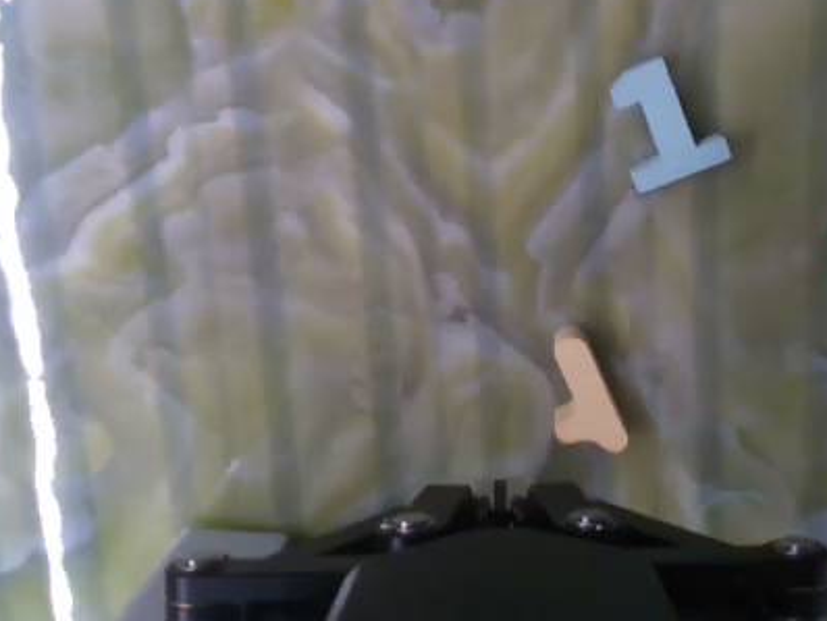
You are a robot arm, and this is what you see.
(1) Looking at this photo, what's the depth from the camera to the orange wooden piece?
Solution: Approx. 12.9 inches
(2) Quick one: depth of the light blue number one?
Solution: Approx. 12.0 inches
